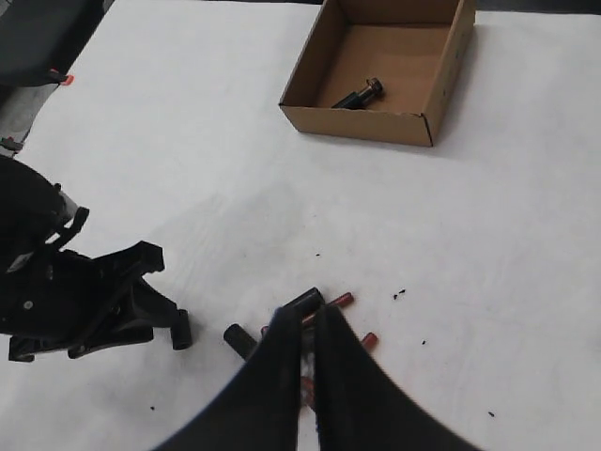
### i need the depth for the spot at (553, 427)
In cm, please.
30.5 cm

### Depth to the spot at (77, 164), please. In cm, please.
61.7 cm

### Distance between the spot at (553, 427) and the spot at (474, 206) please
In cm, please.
17.0 cm

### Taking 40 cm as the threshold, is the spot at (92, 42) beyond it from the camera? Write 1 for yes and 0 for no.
1

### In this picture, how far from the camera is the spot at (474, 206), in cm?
39.0 cm

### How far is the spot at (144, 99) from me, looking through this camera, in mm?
625 mm

